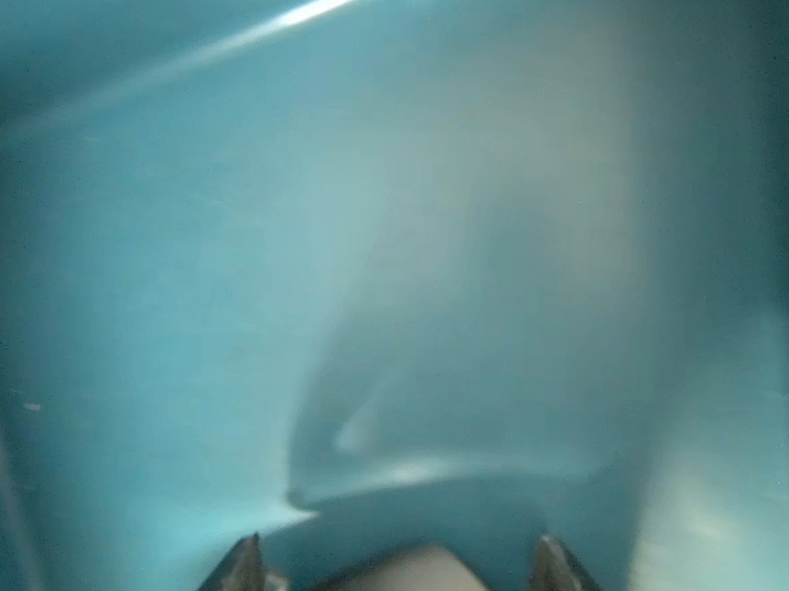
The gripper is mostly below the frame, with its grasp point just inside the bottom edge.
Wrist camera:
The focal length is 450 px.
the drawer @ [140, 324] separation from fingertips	8.4 cm
